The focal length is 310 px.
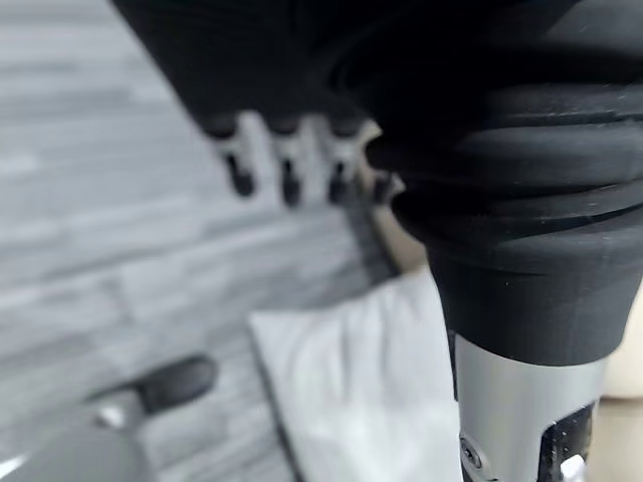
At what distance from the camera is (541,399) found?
0.085 m

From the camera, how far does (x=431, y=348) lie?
42.9 centimetres

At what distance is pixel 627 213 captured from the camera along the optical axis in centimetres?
6.6

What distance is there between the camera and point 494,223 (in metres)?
0.067

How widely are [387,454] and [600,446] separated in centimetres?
26.3

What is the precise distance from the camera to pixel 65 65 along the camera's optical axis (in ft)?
1.908

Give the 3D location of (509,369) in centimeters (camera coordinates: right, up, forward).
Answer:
(4.9, -3.0, 8.6)

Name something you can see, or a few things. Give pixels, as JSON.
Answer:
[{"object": "white cushion", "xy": [362, 372]}]

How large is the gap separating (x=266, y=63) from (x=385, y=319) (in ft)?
1.426

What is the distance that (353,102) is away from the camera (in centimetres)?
7.7

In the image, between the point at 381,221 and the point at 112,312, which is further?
the point at 381,221

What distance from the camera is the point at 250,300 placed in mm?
598

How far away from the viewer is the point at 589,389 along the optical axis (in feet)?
0.292

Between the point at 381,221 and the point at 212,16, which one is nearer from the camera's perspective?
the point at 212,16

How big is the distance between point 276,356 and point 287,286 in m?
0.150

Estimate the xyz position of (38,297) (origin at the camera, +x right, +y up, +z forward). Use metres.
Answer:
(-0.449, -0.060, 0.487)
